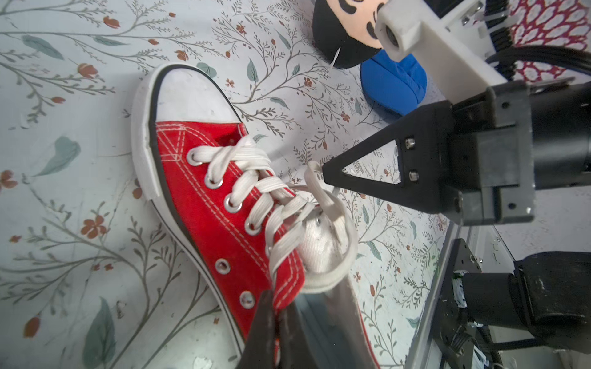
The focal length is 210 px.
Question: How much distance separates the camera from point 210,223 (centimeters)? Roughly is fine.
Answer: 11 cm, roughly.

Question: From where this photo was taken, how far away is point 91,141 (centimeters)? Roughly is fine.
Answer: About 14 cm from the camera.

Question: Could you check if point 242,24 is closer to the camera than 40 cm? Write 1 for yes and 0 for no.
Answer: 1

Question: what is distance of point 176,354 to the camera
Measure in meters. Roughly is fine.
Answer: Roughly 0.12 m.

